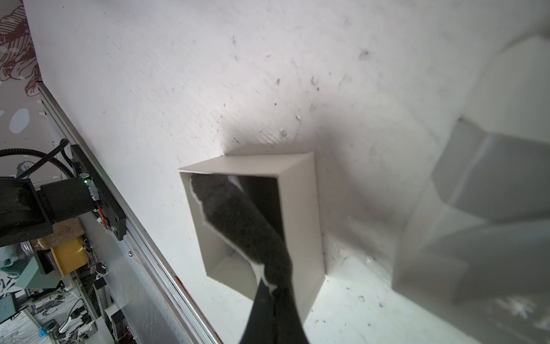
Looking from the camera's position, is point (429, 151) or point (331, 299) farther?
point (331, 299)

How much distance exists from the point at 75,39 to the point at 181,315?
0.376 m

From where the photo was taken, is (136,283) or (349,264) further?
(136,283)

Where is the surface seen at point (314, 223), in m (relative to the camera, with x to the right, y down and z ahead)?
(0.022, 0.026, 0.102)

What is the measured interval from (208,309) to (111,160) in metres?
0.244

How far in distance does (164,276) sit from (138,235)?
0.250ft

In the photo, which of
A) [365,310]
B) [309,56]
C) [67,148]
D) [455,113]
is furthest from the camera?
[67,148]

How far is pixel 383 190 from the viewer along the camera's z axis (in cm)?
8.4

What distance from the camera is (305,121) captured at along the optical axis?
0.095m

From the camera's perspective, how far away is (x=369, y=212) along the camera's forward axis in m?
0.090

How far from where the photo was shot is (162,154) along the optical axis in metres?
0.188

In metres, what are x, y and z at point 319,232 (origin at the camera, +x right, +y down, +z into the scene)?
(0.025, 0.032, 0.107)

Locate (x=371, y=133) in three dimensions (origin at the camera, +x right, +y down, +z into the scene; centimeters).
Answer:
(4.1, -1.4, 8.0)

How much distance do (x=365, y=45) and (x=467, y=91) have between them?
3.6 cm

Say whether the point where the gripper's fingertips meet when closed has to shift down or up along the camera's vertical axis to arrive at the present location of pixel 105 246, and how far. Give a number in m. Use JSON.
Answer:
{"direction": "down", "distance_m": 0.124}

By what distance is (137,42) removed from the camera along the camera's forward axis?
160 mm

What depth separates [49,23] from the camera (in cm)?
28.3

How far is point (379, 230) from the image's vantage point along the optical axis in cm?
9.0

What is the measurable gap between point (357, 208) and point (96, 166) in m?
0.438

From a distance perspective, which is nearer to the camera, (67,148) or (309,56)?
(309,56)

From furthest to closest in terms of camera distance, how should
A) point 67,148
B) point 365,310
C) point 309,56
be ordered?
point 67,148 → point 365,310 → point 309,56

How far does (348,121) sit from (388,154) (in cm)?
2.0

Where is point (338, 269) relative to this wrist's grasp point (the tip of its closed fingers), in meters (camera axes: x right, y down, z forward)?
(0.036, 0.002, 0.014)

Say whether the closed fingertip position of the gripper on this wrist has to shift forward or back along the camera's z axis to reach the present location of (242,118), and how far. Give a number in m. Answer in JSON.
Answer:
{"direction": "forward", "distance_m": 0.022}

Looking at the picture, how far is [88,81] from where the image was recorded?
0.254m

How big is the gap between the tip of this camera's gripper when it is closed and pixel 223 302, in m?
0.143

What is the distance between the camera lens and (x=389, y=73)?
7.1 centimetres
